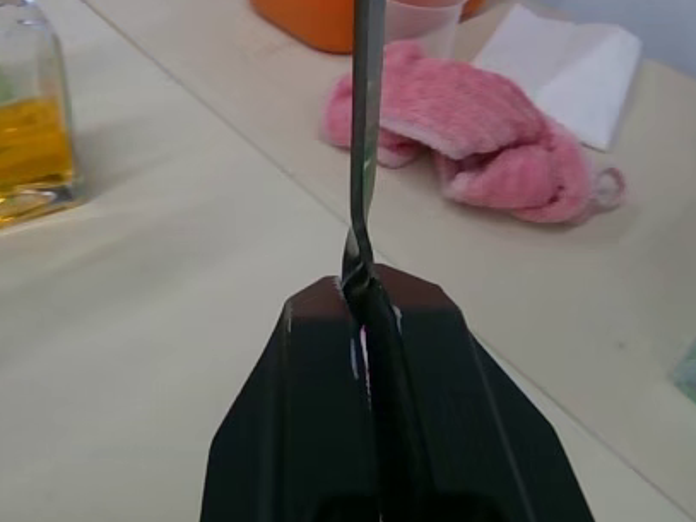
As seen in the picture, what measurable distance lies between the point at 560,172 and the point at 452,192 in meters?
0.07

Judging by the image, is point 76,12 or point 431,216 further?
point 76,12

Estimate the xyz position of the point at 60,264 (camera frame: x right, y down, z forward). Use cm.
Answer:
(-15.9, 0.2, 36.2)

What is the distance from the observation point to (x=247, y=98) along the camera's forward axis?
505 millimetres

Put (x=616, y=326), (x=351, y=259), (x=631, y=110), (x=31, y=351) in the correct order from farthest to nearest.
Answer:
(x=631, y=110), (x=616, y=326), (x=31, y=351), (x=351, y=259)

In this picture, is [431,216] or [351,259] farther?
[431,216]

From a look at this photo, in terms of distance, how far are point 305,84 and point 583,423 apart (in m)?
0.33

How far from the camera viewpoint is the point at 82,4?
588mm

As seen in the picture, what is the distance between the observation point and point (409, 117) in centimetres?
42.1

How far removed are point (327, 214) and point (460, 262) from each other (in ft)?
0.28

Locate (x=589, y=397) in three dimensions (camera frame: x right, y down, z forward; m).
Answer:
(0.120, 0.068, 0.350)

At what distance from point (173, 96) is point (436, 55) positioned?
20.0 centimetres

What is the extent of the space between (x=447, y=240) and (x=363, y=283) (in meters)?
0.33

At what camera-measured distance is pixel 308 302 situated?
0.269 ft

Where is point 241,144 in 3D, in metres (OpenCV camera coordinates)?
(-0.074, -0.081, 0.462)

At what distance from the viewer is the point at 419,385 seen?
6.8cm

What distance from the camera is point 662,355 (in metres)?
0.38

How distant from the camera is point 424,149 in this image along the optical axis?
18.66 inches

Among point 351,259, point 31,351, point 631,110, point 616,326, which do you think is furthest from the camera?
point 631,110

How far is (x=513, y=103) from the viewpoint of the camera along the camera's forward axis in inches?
16.69

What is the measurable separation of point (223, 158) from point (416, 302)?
387 mm

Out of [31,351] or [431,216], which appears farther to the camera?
[431,216]

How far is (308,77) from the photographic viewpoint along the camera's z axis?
0.54m
